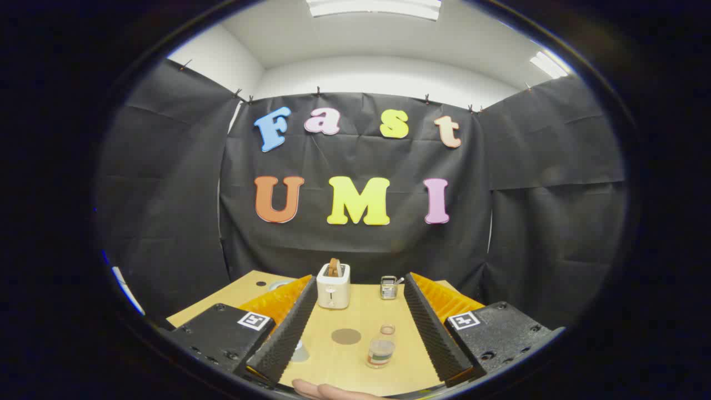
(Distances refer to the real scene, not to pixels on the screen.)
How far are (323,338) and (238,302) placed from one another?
0.400m

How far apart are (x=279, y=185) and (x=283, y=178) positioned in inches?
2.25

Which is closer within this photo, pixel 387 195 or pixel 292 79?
pixel 387 195

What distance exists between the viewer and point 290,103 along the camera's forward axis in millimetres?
1096

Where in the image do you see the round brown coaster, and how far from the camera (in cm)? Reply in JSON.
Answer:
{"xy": [346, 336], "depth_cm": 42.2}

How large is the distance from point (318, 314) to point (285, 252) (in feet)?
1.744

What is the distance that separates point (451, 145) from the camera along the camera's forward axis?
1063 millimetres

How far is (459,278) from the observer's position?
966 mm

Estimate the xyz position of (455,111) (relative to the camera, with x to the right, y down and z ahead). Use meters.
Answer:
(0.737, -0.851, 1.092)

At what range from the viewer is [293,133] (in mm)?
1067

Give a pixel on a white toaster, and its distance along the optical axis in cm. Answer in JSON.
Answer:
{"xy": [333, 286], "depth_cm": 59.1}

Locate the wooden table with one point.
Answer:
[355,378]

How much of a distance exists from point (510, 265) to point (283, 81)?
2.386 metres

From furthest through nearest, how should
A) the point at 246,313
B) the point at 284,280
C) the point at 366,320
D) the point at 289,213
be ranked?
the point at 289,213 > the point at 284,280 > the point at 366,320 > the point at 246,313

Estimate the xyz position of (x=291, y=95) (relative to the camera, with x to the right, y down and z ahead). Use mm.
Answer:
(-543, -998, 1100)

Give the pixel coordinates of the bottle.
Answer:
(381, 347)

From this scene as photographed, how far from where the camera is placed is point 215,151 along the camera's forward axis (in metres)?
0.919

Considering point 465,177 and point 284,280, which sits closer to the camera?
point 284,280

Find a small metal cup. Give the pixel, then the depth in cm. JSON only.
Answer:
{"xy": [389, 288], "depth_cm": 69.6}

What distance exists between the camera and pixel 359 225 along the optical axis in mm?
994

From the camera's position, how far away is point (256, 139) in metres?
1.068

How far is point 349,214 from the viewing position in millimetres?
1006
